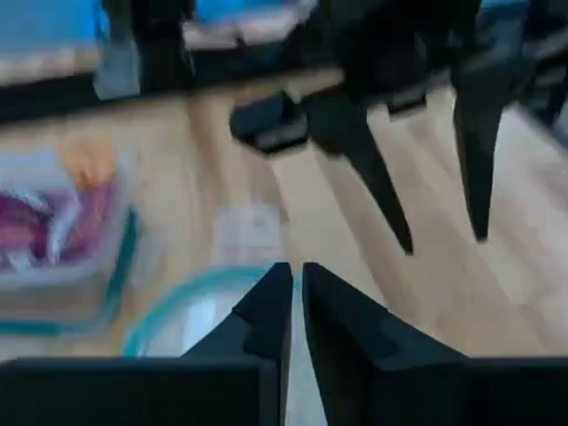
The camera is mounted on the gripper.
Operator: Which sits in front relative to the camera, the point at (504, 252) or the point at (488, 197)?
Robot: The point at (488, 197), by the look of it.
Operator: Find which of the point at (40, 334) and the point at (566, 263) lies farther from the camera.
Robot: The point at (566, 263) is further.
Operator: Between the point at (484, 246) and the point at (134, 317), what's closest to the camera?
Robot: The point at (134, 317) is closest.
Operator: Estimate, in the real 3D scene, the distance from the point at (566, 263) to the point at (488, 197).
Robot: Straight line: 0.196 meters.
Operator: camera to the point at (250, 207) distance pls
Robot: 0.356 meters or so.
